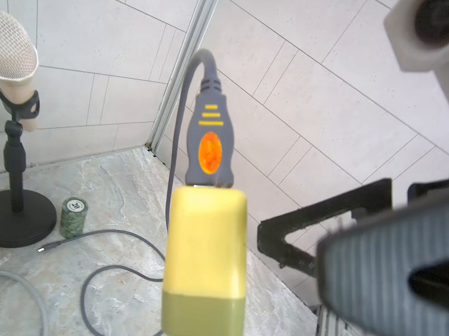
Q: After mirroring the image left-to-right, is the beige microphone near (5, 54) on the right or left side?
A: right
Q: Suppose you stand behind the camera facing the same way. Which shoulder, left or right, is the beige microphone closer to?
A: left
